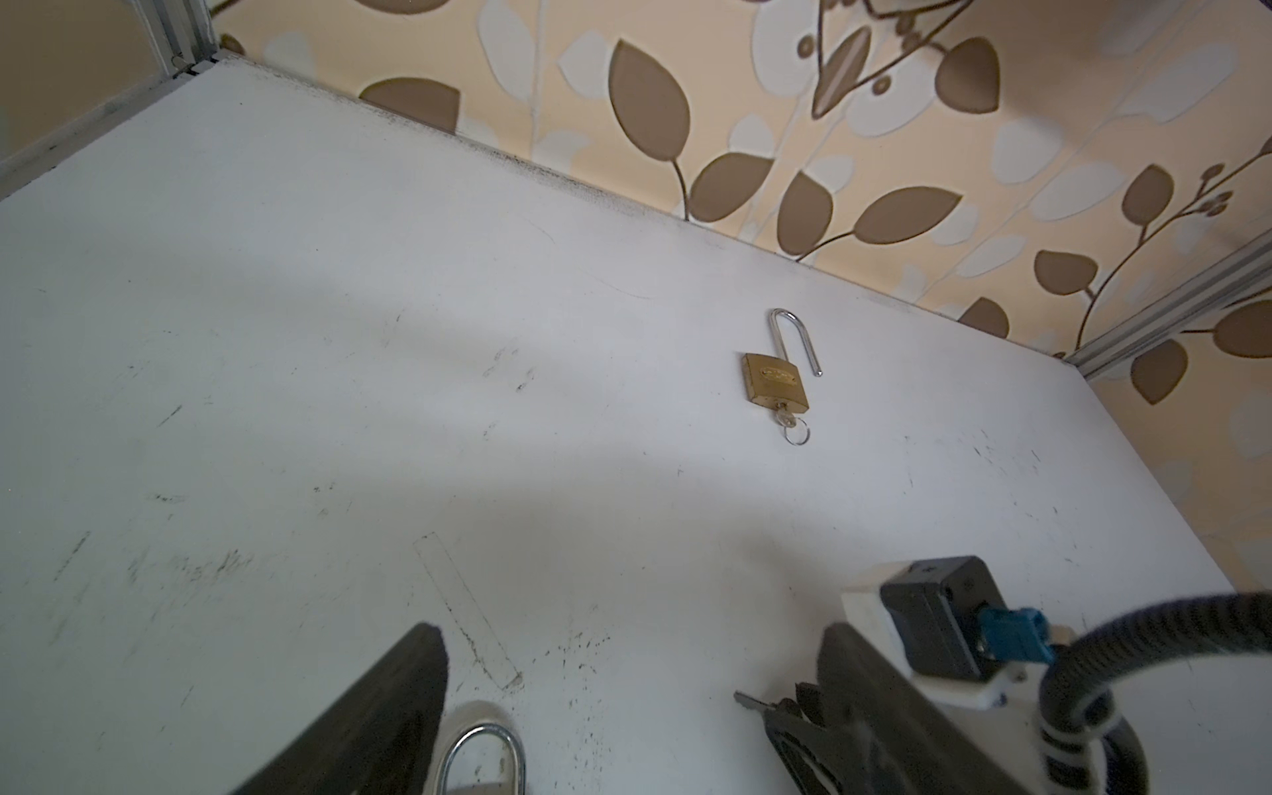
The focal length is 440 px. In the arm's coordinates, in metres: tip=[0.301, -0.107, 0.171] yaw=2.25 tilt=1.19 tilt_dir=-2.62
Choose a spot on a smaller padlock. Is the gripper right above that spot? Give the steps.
Smaller padlock: at (775, 387)
Where the gripper would land: (511, 729)
Error right in the picture ~ 0.185 m
Error up in the picture ~ 0.230 m
Picture right, in the arm's axes = (cos(yaw), sin(yaw)) = (cos(2.25), sin(2.25)) = (-0.628, 0.778)
Picture up, in the arm's axes = (-sin(yaw), cos(yaw)) = (-0.778, -0.628)
Move = error right * picture right + error up * picture up = 0.185 * (-0.628, 0.778) + 0.230 * (-0.778, -0.628) = (-0.295, -0.001) m
New position = tip + move = (0.301, -0.107) + (-0.295, -0.001) = (0.006, -0.108) m
Distance to move = sqrt((-0.295)**2 + (-0.001)**2) = 0.295 m
Lined up (within 0.02 m)? 0.295 >= 0.02, so no
